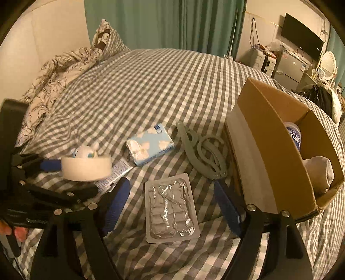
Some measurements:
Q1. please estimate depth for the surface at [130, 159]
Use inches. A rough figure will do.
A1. About 9 in

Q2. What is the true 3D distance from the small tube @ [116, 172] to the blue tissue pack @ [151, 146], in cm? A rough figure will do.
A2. About 7 cm

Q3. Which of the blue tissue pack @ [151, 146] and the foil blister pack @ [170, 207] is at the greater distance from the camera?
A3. The blue tissue pack

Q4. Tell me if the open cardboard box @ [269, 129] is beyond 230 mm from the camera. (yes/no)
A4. No

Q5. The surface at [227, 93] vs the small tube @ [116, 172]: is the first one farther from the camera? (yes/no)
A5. Yes

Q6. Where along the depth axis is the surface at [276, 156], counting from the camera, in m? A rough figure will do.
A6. About 0.09 m

